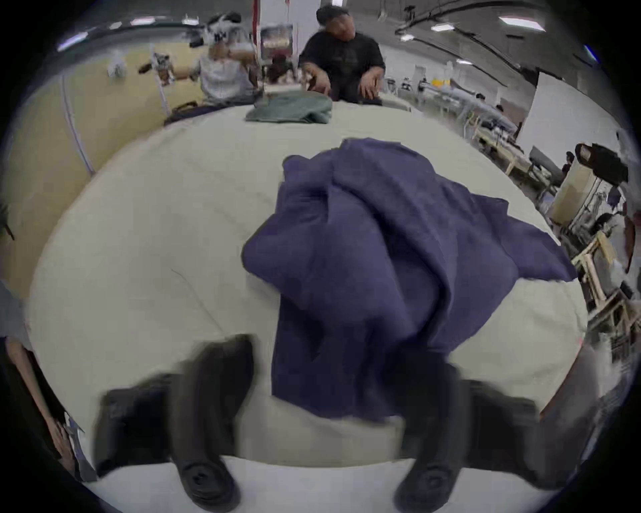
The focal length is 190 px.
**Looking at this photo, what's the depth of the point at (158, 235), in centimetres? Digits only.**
20.7

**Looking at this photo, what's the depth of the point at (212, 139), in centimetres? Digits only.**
45.2

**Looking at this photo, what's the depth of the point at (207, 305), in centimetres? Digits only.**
16.0

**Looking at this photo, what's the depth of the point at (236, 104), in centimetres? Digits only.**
83.9

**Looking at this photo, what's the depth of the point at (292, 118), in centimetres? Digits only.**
49.0

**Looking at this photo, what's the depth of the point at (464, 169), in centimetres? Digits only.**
37.8

